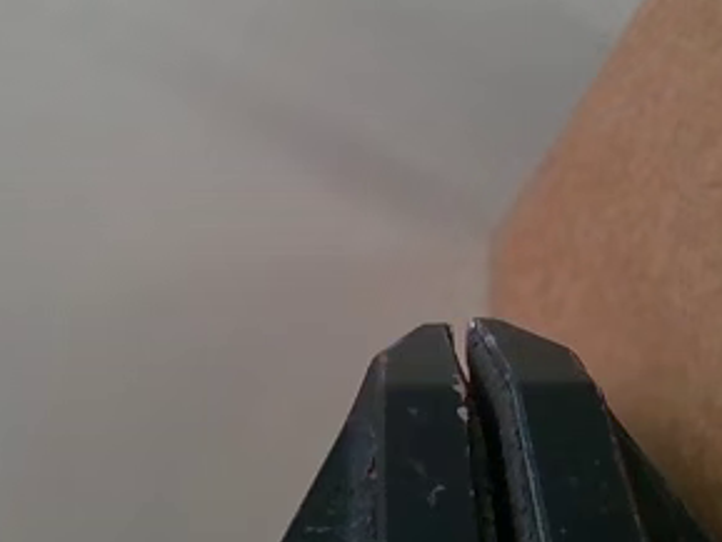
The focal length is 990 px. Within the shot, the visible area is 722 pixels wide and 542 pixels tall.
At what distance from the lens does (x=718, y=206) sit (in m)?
0.092

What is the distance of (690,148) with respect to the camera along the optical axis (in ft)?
0.326

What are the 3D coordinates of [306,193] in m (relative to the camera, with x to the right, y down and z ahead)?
(-0.009, -0.013, 0.160)

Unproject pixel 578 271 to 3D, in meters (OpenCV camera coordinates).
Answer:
(0.025, 0.000, 0.112)

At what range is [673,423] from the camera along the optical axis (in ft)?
0.277

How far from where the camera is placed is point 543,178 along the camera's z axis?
0.136 m

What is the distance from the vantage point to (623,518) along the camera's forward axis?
64mm

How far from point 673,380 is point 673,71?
0.038m

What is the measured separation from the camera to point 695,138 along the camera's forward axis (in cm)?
9.9

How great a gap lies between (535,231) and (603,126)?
0.058 ft

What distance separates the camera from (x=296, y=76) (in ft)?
0.590

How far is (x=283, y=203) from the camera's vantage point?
0.514 ft

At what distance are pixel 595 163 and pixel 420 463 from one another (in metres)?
0.061

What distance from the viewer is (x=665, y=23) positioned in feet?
0.369

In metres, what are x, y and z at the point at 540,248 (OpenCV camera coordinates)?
(0.023, -0.003, 0.126)
